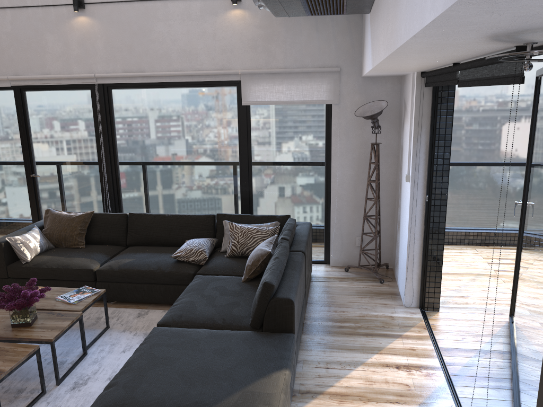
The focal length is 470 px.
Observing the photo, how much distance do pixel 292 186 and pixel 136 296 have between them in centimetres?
204

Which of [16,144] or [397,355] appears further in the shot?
[16,144]

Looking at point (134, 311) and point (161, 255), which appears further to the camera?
point (161, 255)

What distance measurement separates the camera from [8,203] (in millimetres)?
5786

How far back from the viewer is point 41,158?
18.4 ft

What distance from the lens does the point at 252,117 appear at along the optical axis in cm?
513

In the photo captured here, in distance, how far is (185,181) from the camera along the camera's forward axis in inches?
213

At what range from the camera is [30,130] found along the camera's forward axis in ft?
18.2

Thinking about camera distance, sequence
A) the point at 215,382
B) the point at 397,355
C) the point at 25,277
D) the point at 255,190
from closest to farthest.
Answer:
the point at 215,382 < the point at 397,355 < the point at 25,277 < the point at 255,190

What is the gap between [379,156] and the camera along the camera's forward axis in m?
4.95

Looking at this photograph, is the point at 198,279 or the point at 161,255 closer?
the point at 198,279

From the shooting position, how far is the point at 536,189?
2930 millimetres

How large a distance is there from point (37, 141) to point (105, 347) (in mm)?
3060

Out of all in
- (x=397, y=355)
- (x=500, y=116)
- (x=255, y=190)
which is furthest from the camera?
(x=500, y=116)

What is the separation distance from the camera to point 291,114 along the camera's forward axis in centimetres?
506

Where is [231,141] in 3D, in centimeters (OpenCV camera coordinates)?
(-45, -77, 523)

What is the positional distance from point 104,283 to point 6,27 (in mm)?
3139

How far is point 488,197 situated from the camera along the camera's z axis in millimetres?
5977

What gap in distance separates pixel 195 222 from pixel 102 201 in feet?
4.76

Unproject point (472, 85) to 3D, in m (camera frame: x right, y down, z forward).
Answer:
(1.03, -0.65, 2.42)

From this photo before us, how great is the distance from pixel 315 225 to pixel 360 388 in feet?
8.02

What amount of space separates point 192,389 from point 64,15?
4.39m

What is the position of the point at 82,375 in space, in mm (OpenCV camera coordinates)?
(-1321, 1155, 3294)
